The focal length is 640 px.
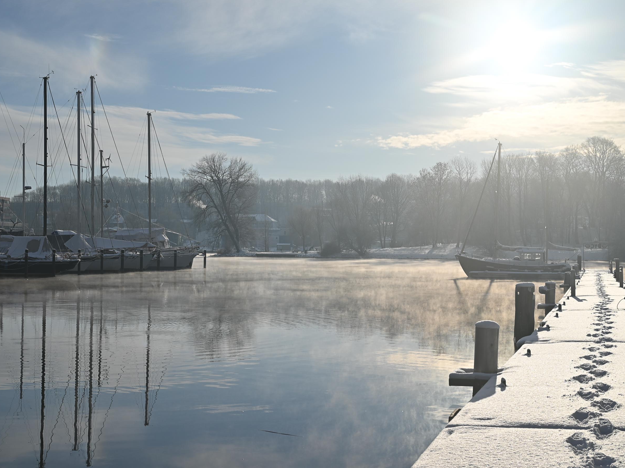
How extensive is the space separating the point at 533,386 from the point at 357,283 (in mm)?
27715

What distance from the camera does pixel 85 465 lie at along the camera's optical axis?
6436 millimetres

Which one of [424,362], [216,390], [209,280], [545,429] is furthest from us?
[209,280]

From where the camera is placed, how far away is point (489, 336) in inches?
341

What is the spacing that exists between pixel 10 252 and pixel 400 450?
39824 millimetres

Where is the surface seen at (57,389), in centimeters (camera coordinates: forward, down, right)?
(932, 231, -378)

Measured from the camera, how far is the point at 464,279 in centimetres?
4234

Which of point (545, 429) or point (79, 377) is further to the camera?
point (79, 377)

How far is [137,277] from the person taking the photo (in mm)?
40835

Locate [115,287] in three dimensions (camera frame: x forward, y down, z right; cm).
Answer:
(3141, 265, -977)

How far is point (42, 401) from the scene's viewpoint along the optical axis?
28.6 feet

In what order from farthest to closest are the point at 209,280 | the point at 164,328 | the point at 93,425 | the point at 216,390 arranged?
1. the point at 209,280
2. the point at 164,328
3. the point at 216,390
4. the point at 93,425

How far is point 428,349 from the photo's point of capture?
13690mm

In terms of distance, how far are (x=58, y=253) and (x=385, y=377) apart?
38.9 metres

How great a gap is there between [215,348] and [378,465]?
7.18 metres

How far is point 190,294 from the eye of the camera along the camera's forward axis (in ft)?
91.7

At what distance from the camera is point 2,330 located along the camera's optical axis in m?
15.4

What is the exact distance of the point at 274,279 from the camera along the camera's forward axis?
1528 inches

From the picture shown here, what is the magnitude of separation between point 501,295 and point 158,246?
1428 inches

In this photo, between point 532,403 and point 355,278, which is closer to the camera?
point 532,403

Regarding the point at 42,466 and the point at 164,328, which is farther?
the point at 164,328

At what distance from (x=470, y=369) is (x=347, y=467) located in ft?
11.1

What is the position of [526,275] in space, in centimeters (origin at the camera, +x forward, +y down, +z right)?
(4604, 295, 1503)
